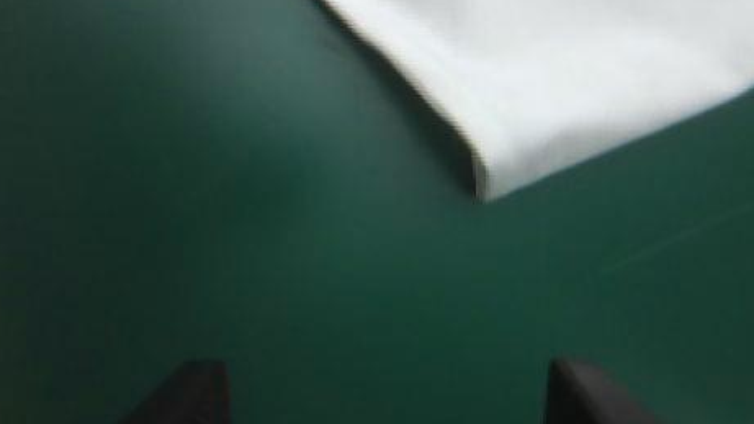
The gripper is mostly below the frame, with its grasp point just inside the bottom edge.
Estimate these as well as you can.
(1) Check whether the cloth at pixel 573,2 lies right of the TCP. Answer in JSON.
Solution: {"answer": true}
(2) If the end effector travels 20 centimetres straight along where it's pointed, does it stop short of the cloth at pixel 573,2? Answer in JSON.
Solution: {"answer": false}
